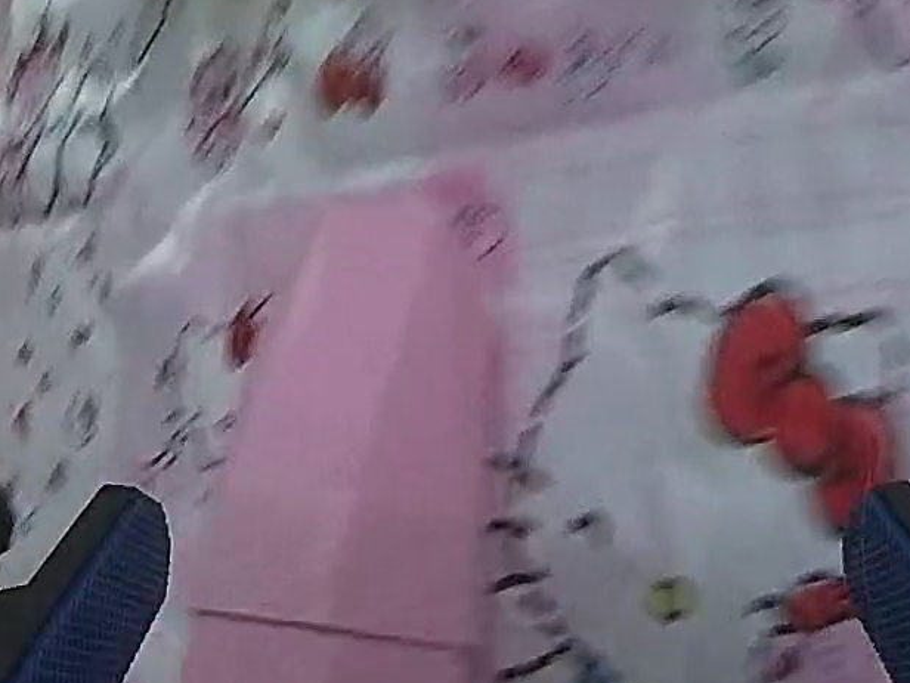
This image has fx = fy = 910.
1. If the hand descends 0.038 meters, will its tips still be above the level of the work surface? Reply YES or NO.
YES.
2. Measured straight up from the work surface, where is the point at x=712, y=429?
0.000 meters.
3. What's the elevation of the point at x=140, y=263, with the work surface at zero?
0.000 meters.
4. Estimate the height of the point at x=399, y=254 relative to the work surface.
0.033 meters.
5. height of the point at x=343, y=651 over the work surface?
0.057 meters.
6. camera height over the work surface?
0.200 meters.
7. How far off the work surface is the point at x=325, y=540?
0.056 meters.
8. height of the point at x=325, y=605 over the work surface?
0.059 meters.
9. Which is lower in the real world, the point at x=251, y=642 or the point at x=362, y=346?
The point at x=362, y=346.
